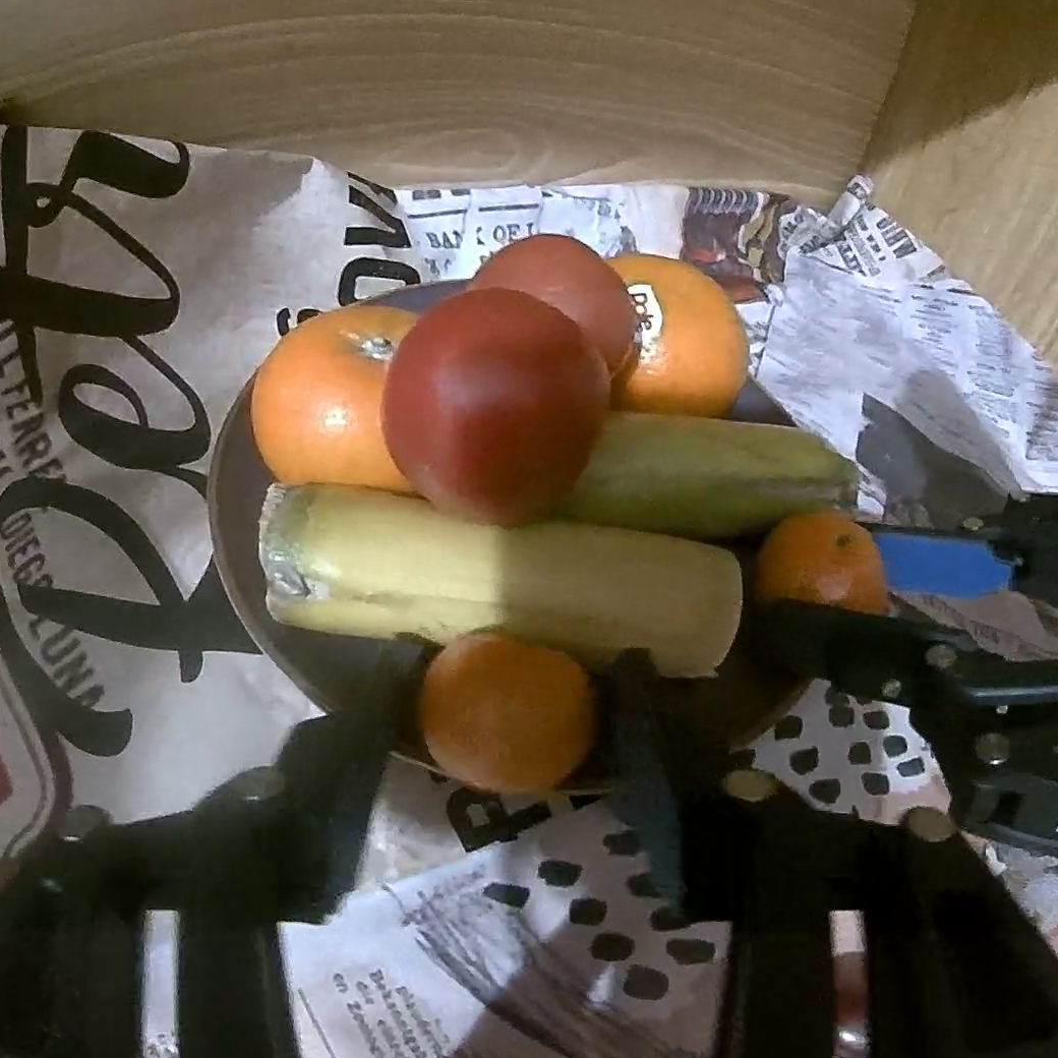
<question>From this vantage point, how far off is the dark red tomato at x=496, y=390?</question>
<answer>About 10.9 centimetres.</answer>
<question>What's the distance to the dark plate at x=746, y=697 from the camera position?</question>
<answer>Close to 14.4 centimetres.</answer>
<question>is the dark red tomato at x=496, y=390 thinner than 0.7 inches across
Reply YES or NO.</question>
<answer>NO</answer>
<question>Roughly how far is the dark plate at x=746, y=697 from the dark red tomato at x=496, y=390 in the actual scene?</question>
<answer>9.9 centimetres or so.</answer>
